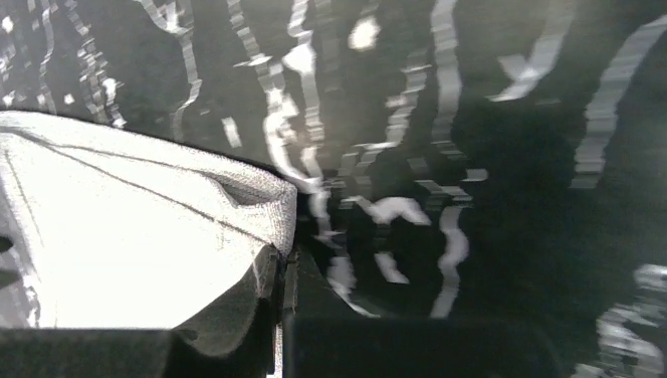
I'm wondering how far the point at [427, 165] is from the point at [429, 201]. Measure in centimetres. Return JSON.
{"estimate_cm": 1.0}
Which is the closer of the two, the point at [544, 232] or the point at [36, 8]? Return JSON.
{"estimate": "point at [544, 232]"}
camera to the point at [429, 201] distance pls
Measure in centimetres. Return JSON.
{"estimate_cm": 11.8}
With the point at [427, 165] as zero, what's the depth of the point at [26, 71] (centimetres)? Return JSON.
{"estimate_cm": 9.1}
